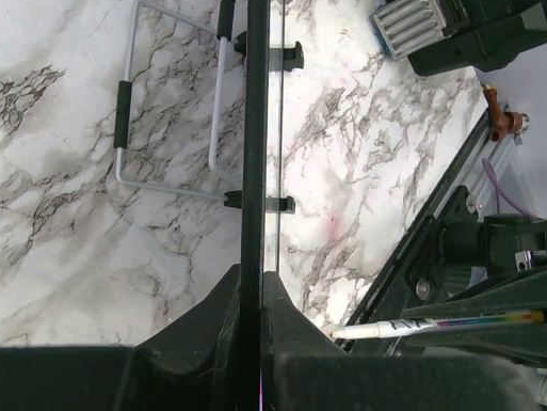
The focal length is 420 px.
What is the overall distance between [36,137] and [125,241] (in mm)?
100

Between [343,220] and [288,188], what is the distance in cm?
9.0

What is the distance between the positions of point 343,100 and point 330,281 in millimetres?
212

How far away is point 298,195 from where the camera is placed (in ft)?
1.48

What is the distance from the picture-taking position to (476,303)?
0.780 feet

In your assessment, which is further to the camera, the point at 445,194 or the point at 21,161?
the point at 445,194

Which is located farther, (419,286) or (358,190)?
(419,286)

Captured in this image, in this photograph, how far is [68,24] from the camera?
31.6 cm

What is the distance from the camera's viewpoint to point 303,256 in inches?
17.76

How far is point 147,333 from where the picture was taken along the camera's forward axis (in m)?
0.34

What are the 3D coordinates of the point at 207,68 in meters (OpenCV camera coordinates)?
(-0.061, -0.125, 0.388)

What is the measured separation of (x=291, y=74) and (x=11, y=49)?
25.9 cm

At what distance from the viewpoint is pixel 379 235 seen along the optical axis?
53.1 centimetres

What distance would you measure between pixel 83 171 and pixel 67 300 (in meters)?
0.10

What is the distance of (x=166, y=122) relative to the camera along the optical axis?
36.2cm

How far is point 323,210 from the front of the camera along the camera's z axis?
0.47 metres

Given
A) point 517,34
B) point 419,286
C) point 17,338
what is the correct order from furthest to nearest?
point 419,286, point 517,34, point 17,338

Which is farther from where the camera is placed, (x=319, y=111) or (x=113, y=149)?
(x=319, y=111)

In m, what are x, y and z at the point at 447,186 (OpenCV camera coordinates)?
(0.263, -0.029, 0.634)

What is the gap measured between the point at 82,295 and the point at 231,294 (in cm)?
24.4

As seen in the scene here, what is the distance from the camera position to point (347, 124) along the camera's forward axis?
50.2 centimetres

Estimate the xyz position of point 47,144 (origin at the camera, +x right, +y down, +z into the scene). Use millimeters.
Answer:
(-165, -44, 303)

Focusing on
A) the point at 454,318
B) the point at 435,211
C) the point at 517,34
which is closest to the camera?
the point at 454,318
